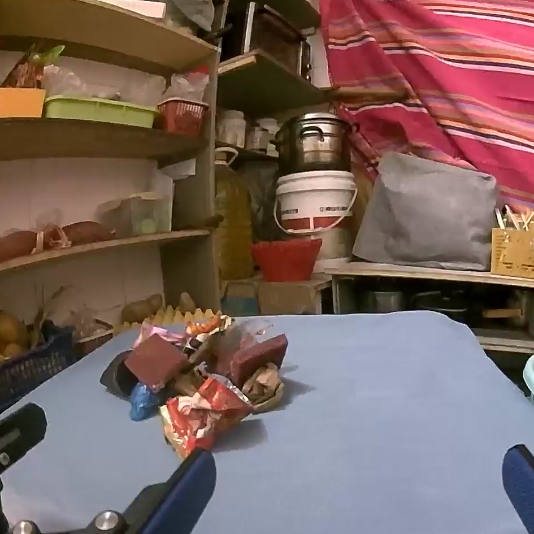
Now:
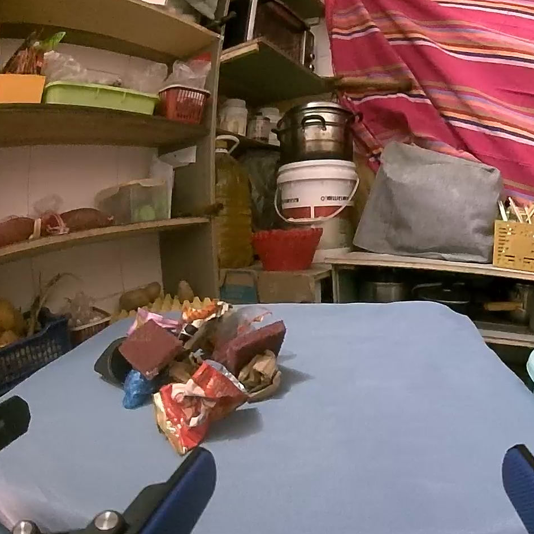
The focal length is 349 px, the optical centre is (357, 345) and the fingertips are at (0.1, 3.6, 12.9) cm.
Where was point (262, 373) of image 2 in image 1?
[265, 385]
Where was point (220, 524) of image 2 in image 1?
[228, 531]
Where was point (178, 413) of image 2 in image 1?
[185, 425]
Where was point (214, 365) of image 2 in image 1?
[219, 379]
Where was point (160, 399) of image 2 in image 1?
[167, 411]
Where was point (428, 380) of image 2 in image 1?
[427, 388]
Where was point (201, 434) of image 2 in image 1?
[208, 445]
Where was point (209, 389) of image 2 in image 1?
[215, 402]
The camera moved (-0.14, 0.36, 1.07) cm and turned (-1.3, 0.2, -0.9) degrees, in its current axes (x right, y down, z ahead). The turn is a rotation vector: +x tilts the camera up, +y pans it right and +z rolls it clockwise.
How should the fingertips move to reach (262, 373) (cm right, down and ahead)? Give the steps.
In image 1: (265, 385)
Lens distortion: small
With the camera's turn undone = (265, 385) rotated by (1.3, -0.2, 0.9) degrees = (263, 376)
Shift in y = 376 - 373 = 3 px, too small to triangulate
Depth ≈ 33.1 cm
Right of the camera ≈ -9.3 cm
Down from the camera ≈ 2.7 cm
Offset = (right, down, depth) - fingertips = (-9.3, 2.7, 33.1) - (0.1, 3.6, 12.9) = (-9.4, -0.9, 20.2) cm
If I closed now, would that point be between the fingertips? no
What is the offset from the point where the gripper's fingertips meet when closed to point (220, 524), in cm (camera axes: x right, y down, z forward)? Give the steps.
In image 1: (228, 531)
Lens distortion: too large to triangulate
Depth ≈ 19.0 cm
Right of the camera ≈ -8.8 cm
Down from the camera ≈ 11.4 cm
Offset = (right, down, depth) - fingertips = (-8.8, 11.4, 19.0) - (0.1, 3.6, 12.9) = (-8.9, 7.8, 6.1) cm
If I closed now, would that point be between the fingertips? no
